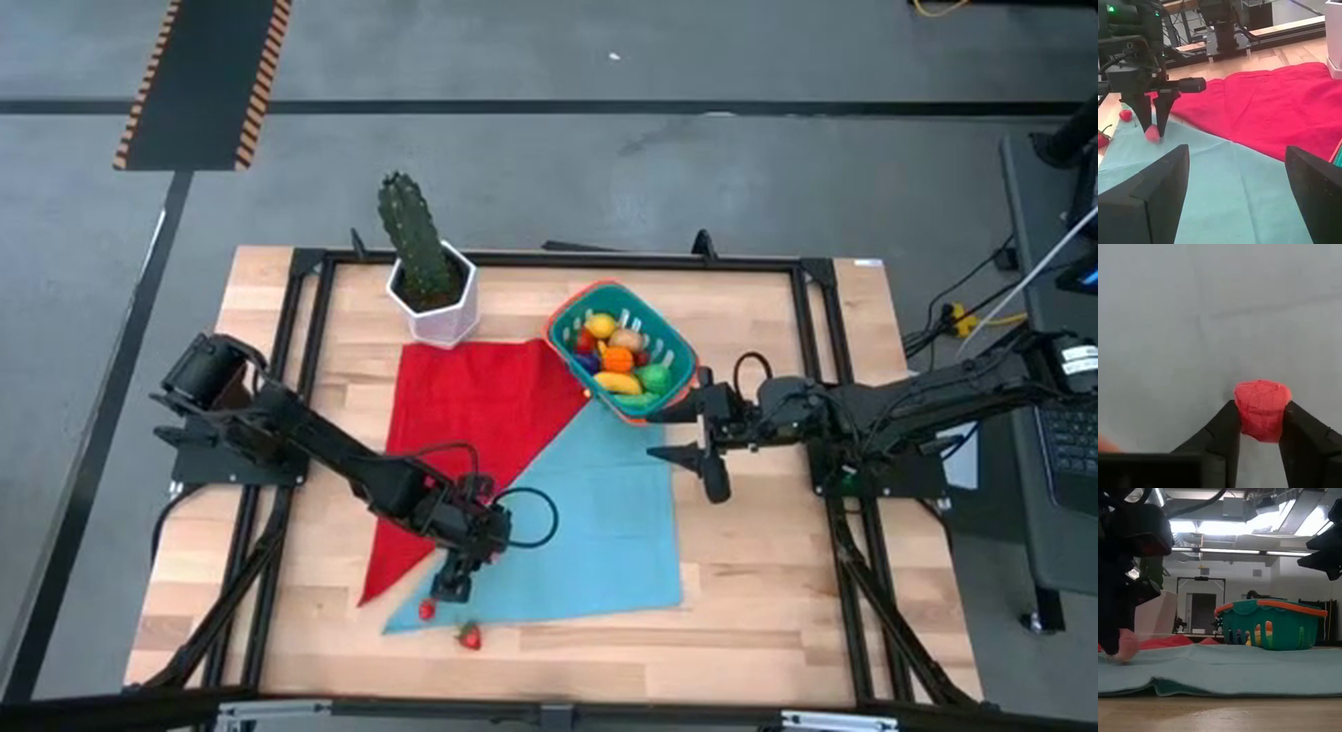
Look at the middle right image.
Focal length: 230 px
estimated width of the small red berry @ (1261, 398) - 2.0 centimetres
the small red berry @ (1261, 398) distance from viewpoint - 9.0 centimetres
